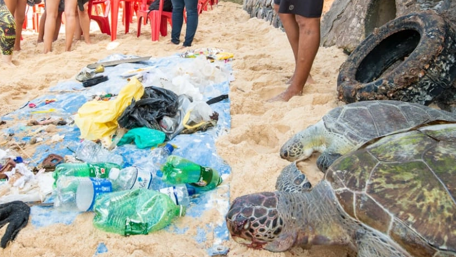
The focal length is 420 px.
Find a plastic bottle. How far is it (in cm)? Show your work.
Location: (134, 212)
Edges: (93, 215), (180, 208)
Apparent size = √((180 − 93)² + (215 − 208)²) = 87 px
Actual size ≈ 29.0 cm
Depth = focal length × actual size ÷ apparent size = 420 × 29.0 ÷ 87 = 140.0 cm
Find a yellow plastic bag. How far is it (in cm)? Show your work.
Location: (107, 112)
Edges: (81, 133), (143, 84)
Apparent size = √((143 − 81)² + (133 − 84)²) = 79 px
Actual size ≈ 37.0 cm
Depth = focal length × actual size ÷ apparent size = 420 × 37.0 ÷ 79 = 196.7 cm
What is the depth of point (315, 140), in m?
1.686
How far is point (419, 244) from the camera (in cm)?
111.7
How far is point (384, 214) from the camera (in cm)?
117.3
